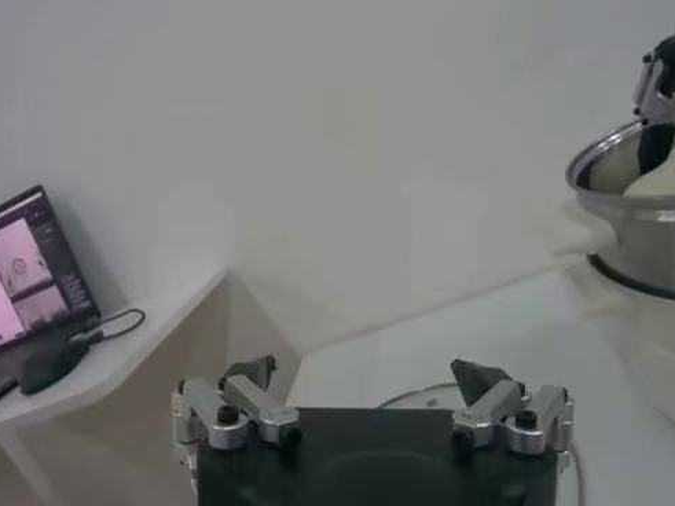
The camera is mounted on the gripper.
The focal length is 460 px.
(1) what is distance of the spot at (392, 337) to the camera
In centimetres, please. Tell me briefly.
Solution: The depth is 73.2 cm.
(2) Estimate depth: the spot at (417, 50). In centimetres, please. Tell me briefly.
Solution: That's 64.9 cm.
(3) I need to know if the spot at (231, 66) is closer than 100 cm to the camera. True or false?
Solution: true
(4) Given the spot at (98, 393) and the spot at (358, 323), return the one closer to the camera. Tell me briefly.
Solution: It's the spot at (98, 393).
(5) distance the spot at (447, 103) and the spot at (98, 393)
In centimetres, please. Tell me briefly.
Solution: It's about 58.6 cm.
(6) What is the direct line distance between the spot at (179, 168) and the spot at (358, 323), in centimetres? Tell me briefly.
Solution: That's roughly 40.4 cm.
